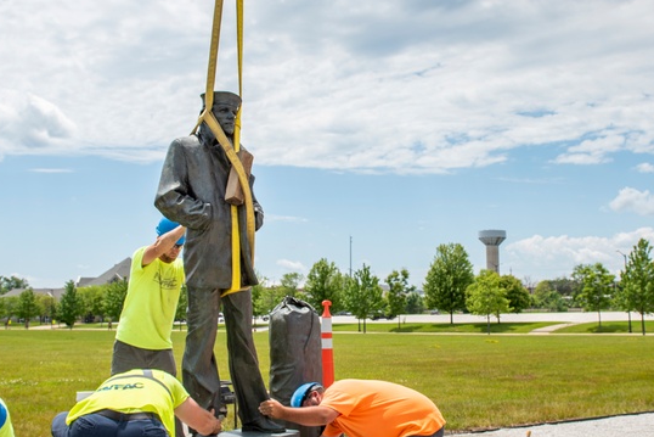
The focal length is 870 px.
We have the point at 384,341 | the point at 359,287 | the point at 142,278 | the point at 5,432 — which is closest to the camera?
the point at 5,432

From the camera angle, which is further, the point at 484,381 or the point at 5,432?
the point at 484,381

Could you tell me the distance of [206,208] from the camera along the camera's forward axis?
622cm

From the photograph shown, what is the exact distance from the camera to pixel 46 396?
14.3m

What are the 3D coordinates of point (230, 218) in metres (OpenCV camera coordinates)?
(-0.71, 0.00, 6.40)

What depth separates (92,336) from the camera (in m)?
57.3

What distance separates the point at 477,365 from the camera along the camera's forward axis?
22883 mm

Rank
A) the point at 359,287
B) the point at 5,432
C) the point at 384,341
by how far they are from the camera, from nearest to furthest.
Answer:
1. the point at 5,432
2. the point at 384,341
3. the point at 359,287

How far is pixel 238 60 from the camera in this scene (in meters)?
6.34

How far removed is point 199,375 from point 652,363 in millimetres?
19561

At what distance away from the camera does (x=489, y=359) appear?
86.0 feet

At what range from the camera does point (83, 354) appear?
3053cm

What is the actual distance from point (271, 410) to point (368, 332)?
5953 centimetres

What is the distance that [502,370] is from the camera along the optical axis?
20675 millimetres

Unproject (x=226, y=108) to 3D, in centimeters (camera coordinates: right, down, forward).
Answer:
(-75, -82, 649)

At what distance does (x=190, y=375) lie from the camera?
628 cm

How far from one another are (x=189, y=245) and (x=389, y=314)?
71.8 metres

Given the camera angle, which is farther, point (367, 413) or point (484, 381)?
point (484, 381)

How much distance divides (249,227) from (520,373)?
1461 centimetres

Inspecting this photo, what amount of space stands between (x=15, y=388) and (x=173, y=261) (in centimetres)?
1025

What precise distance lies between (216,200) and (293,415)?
164 centimetres

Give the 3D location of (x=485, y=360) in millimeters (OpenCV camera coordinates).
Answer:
(4647, 4165, 25439)

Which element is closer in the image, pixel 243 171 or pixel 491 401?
pixel 243 171
